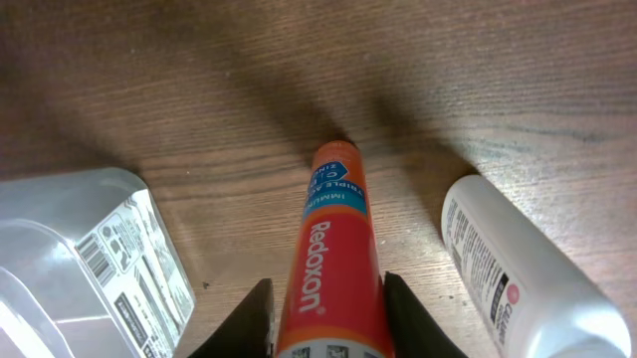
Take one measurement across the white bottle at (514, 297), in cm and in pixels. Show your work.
True size ≈ 4.3 cm
Opposite edges: (485, 327), (561, 251)
Size in the image = √((561 - 485)² + (327 - 251)²) = 107 px
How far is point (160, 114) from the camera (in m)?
0.173
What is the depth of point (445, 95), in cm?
16.3
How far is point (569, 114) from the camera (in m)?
0.163
